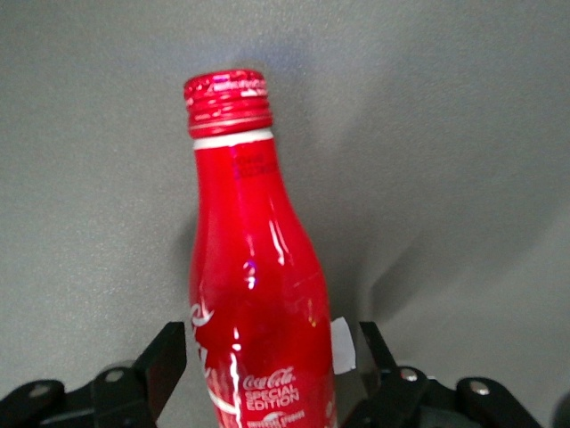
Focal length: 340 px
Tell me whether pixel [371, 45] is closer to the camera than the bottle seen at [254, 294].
Nope.
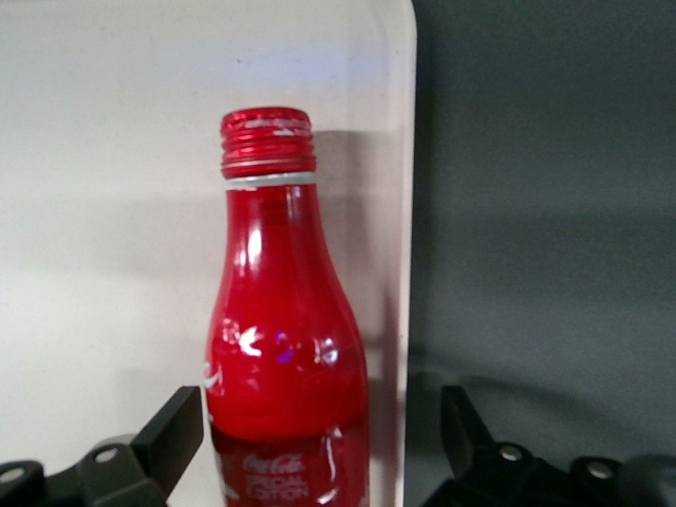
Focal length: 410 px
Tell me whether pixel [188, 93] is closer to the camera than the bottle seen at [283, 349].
Nope.
